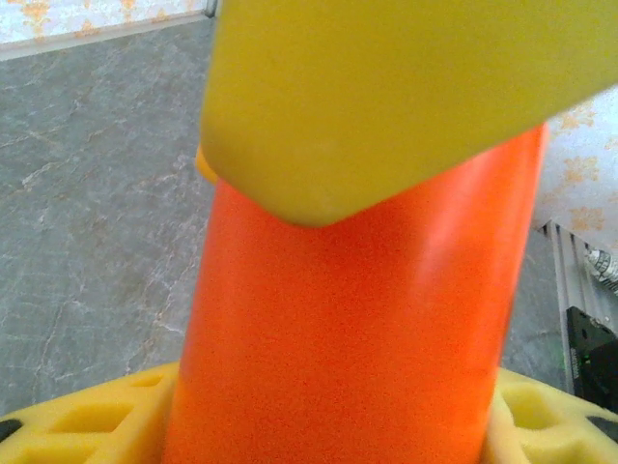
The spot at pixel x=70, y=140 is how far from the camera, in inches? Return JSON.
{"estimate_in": 14.4}
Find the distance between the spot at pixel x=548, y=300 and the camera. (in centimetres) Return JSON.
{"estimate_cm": 51.2}
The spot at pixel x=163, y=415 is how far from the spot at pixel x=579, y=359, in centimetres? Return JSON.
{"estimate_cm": 52.9}
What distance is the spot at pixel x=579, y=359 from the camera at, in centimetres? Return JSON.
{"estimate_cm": 44.4}
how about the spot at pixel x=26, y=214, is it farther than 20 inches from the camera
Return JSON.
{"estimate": false}
